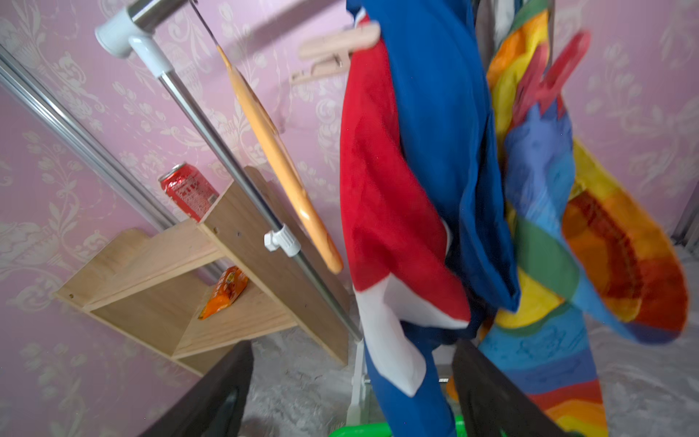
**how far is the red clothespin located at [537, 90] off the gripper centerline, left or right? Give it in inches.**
Right 4.5 in.

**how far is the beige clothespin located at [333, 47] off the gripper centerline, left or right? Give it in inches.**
Left 0.5 in.

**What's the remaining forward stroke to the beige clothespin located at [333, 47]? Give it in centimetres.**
Approximately 14.2 cm.

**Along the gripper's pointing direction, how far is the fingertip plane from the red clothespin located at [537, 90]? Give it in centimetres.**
Approximately 10.5 cm.

